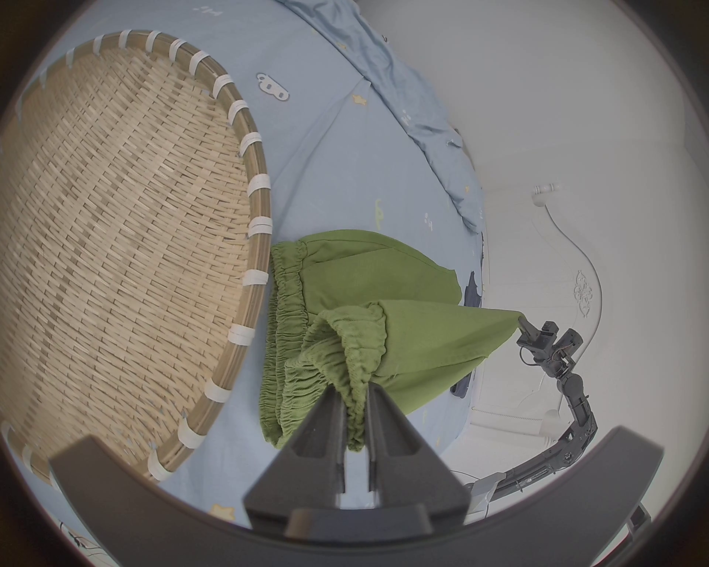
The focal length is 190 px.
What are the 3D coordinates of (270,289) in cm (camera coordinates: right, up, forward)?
(-7.4, -0.5, 16.1)

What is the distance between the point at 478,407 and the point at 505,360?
266 millimetres

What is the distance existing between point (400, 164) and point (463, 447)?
3.978 ft

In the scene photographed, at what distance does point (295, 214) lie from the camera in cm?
18.4

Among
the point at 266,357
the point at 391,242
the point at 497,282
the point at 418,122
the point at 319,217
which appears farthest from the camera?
the point at 497,282

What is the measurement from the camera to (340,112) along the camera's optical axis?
0.786 ft

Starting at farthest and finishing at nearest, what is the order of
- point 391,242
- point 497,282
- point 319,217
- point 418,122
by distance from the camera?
point 497,282 > point 418,122 > point 391,242 > point 319,217

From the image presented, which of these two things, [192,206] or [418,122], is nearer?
[192,206]

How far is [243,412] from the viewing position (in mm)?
134

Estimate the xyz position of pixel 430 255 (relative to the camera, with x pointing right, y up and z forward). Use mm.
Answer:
(176, 65, 424)

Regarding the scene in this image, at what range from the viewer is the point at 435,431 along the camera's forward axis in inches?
17.65

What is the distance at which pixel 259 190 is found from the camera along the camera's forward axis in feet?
0.29

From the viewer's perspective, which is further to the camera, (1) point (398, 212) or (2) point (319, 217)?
(1) point (398, 212)

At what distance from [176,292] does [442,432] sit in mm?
745

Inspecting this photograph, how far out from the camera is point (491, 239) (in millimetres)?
1006

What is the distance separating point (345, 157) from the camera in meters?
0.24

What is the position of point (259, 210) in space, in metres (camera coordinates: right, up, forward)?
(-0.049, 0.038, 0.089)

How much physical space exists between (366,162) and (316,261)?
0.20m

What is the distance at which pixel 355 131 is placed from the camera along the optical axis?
0.863 feet

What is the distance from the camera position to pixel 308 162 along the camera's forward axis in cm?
19.8

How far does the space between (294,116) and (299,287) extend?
212 mm

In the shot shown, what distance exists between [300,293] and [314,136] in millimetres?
200

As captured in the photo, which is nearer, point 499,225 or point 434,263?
point 434,263
